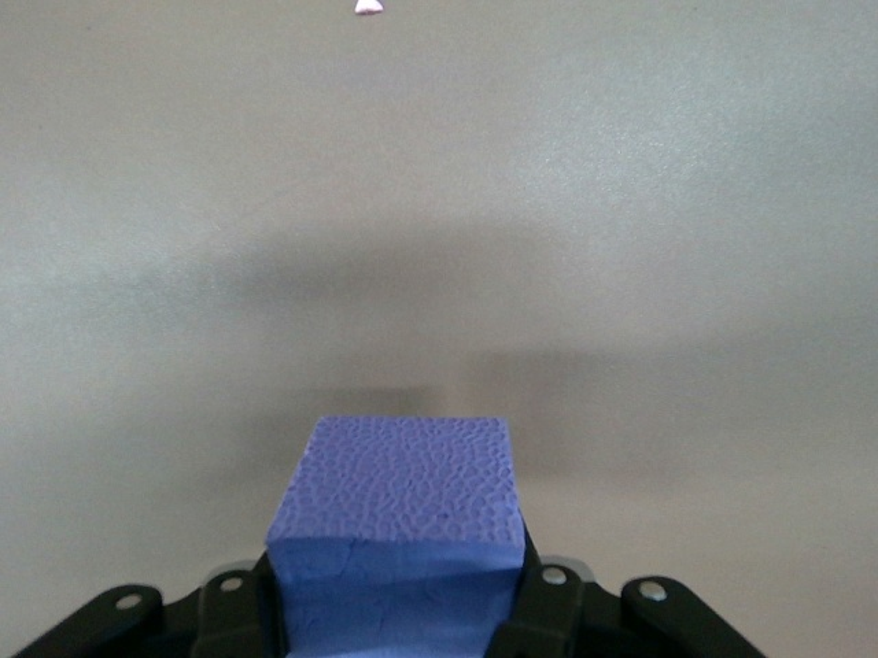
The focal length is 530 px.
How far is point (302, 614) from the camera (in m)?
0.125
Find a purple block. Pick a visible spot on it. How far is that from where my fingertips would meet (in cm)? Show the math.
Where the fingertips would meet: pixel (407, 524), depth ~ 16.4 cm
Purple block: pixel (394, 540), depth ~ 12.2 cm
Ahead = object depth - fingertip depth = 12.2 - 16.4 = -4.2 cm
Right of the fingertips ~ 0.0 cm
Down from the fingertips ~ -1.1 cm
Distance = sqrt(ahead**2 + right**2 + down**2) = sqrt((-4.2)**2 + 0.0**2 + (-1.1)**2) = 4.3 cm
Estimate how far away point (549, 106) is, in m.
0.206
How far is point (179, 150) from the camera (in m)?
0.222
